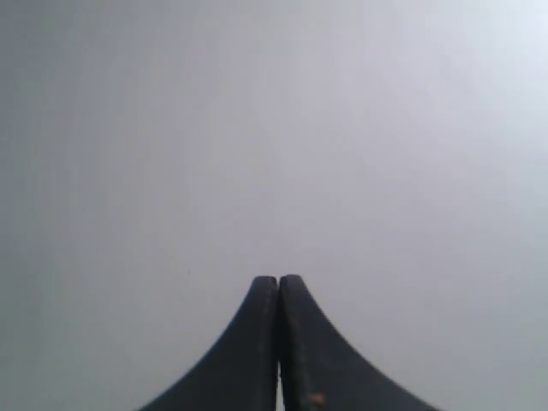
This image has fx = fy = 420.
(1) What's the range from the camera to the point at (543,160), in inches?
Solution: About 16.8 inches
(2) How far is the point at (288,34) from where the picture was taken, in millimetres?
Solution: About 496 millimetres
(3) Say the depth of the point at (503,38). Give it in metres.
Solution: About 0.458 metres
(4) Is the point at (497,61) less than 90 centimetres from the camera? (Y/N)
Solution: Y
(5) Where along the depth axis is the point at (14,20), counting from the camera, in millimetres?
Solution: About 560 millimetres
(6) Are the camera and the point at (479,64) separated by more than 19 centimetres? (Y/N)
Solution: Y
